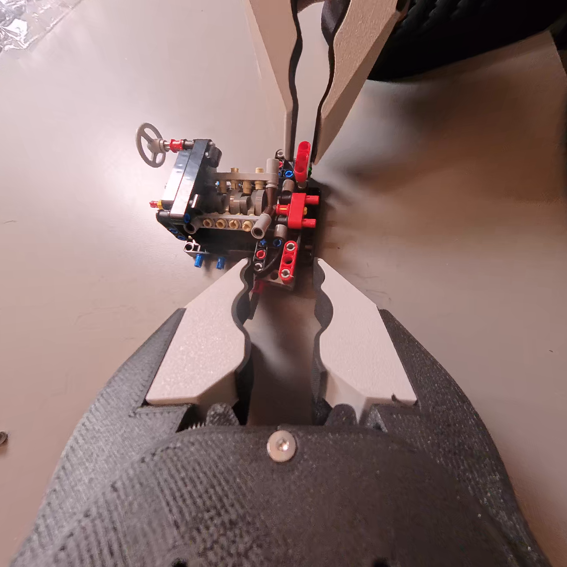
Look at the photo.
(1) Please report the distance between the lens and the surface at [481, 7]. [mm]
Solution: 177 millimeters.
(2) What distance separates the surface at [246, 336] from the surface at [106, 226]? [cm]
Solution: 17.9 centimeters.
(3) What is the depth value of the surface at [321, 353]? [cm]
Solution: 7.5 centimeters.
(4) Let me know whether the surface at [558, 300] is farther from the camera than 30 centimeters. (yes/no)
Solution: No.
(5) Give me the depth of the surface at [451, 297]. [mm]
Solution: 139 millimeters.
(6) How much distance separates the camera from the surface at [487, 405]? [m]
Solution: 0.121 meters.
